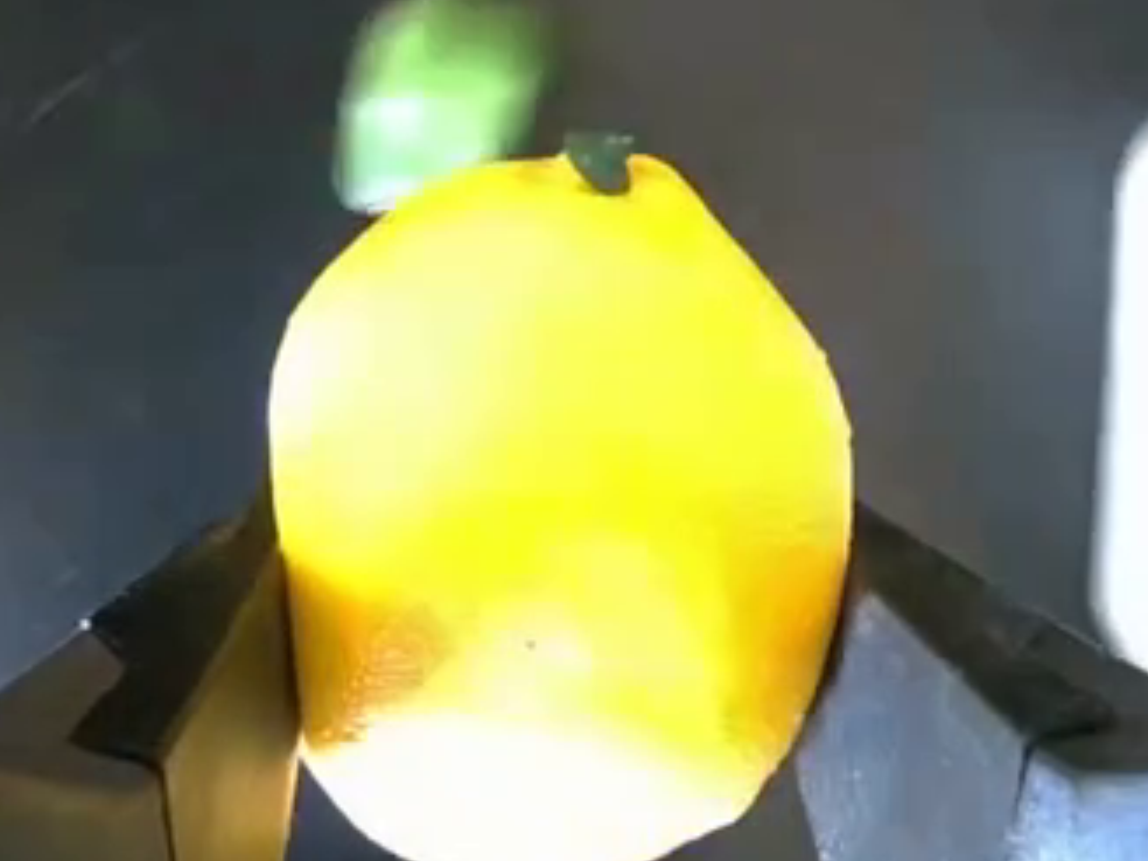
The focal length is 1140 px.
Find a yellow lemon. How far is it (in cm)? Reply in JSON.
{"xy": [554, 512], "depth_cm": 8.2}
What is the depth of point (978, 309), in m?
0.20
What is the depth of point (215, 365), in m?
0.21
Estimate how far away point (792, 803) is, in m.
0.23
